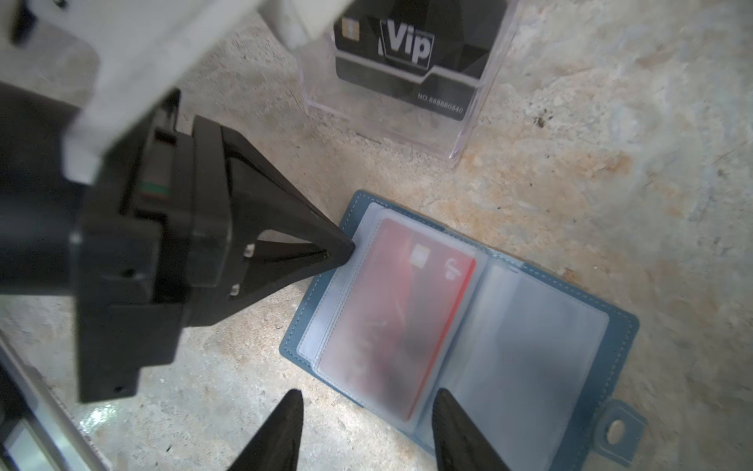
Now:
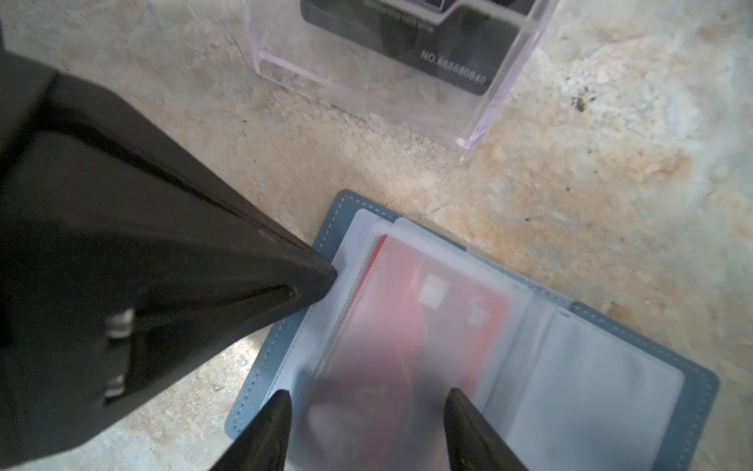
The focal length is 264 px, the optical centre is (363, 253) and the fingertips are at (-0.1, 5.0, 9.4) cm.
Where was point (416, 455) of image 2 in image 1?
[412, 369]
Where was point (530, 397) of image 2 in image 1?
[488, 329]
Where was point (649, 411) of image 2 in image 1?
[580, 343]
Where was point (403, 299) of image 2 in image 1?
[398, 261]
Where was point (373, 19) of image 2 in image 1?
[382, 77]
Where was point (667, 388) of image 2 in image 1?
[595, 326]
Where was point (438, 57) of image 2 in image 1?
[429, 97]
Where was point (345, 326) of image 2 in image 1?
[359, 280]
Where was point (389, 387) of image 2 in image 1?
[389, 321]
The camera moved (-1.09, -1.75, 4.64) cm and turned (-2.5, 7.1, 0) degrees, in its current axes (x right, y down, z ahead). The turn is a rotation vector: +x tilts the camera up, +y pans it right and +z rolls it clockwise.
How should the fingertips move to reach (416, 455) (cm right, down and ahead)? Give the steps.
Match in image 1: (412, 369)
Lens distortion: small
Corrected for the turn = (412, 369) rotated by (2.5, -7.1, 0) degrees = (378, 354)
Disparity in y = 354 - 455 = -101 px
Pixels from centre = 354 - 253 = 101 px
Depth = (focal length × move down - pixels from centre × move ahead) / disparity = (264 × (-1.75) - 101 × 4.64) / (-101) = (-462 - 468.64) / (-101) = -930.64 / (-101) = 9.2 cm
Right of the camera ≈ 1.9 cm
Down from the camera ≈ 6.6 cm
From the fingertips = (right, down, depth) - fingertips = (1.9, 6.6, 9.2) - (-0.1, 5.0, 9.4) = (2.0, 1.6, -0.2) cm
Between the fingers? maybe
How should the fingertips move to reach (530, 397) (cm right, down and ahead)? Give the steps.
Match in image 1: (488, 329)
Lens distortion: small
Corrected for the turn = (488, 329) rotated by (2.5, -7.1, 0) degrees = (449, 313)
Disparity in y = 313 - 397 = -84 px
Pixels from centre = 313 - 253 = 60 px
Depth = (focal length × move down - pixels from centre × move ahead) / disparity = (264 × (-1.75) - 60 × 4.64) / (-84) = (-462 - 278.4) / (-84) = -740.4 / (-84) = 8.8 cm
Right of the camera ≈ 5.6 cm
Down from the camera ≈ 4.5 cm
From the fingertips = (right, down, depth) - fingertips = (5.6, 4.5, 8.8) - (-0.1, 5.0, 9.4) = (5.7, -0.5, -0.6) cm
Between the fingers? no
